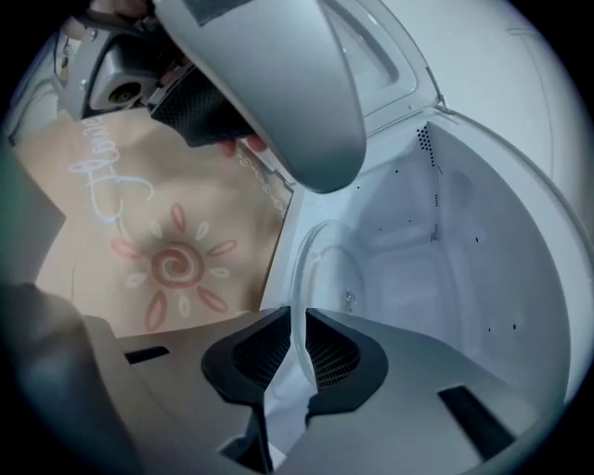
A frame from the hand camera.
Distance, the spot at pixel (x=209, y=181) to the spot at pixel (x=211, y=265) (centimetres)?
9.3 centimetres or so.

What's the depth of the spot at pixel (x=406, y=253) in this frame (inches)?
Roughly 10.9 inches.

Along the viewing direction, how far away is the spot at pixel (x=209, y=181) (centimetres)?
The camera is 13.5 centimetres from the spot at pixel (x=209, y=181).

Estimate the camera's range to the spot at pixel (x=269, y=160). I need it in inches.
The camera is 7.4 inches from the spot at pixel (x=269, y=160).

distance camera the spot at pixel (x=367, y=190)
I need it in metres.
I'd say 0.211 metres.

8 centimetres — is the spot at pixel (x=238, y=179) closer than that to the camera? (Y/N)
N

